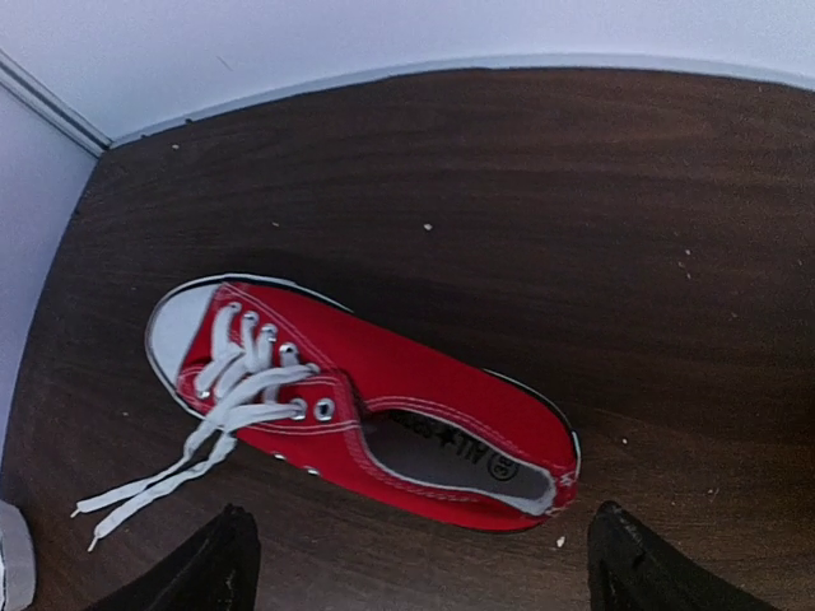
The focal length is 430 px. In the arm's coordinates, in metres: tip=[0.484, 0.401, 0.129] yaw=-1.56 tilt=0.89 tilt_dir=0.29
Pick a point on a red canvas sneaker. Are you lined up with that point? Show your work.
Red canvas sneaker: at (439, 438)
Where the gripper would land if lowered vertically: (466, 519)
Offset right in the picture ≈ -0.009 m
Offset up in the picture ≈ 0.029 m
Picture right, in the arm's axes = (cos(yaw), sin(yaw)) = (cos(-1.56), sin(-1.56)) = (0.011, -1.000)
Picture up, in the arm's axes = (-sin(yaw), cos(yaw)) = (1.000, 0.011)
Move = offset right × picture right + offset up × picture up = -0.009 × (0.011, -1.000) + 0.029 × (1.000, 0.011) = (0.029, 0.009) m
Target = tip + move = (0.484, 0.401) + (0.029, 0.009) = (0.513, 0.410) m
Distance to move = √(0.029² + 0.009²) = 0.030 m
Lined up (within 0.02 m)? 0.030 ≥ 0.02, so no
